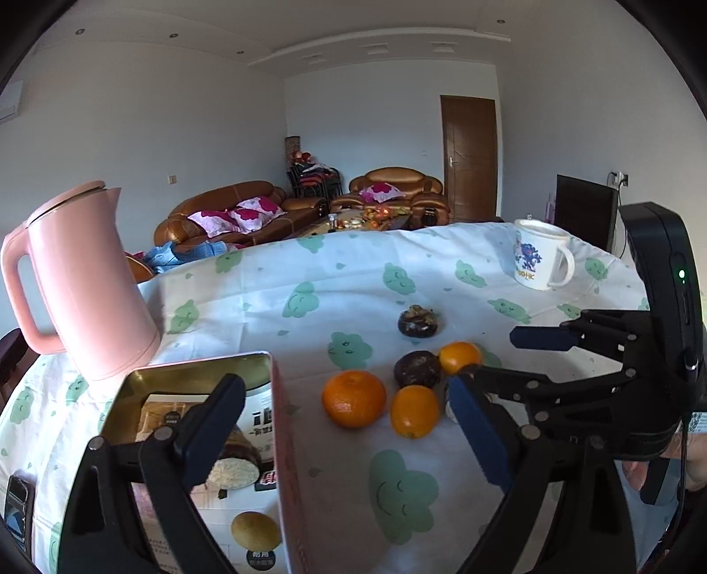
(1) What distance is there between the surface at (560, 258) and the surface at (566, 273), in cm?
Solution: 2.7 centimetres
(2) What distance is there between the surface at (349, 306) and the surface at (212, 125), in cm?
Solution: 347.2 centimetres
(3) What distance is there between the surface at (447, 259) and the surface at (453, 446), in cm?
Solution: 31.9 centimetres
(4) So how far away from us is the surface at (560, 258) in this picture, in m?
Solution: 0.313 metres
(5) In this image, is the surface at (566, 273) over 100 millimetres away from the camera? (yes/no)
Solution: yes
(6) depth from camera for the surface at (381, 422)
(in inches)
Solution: 7.6 inches
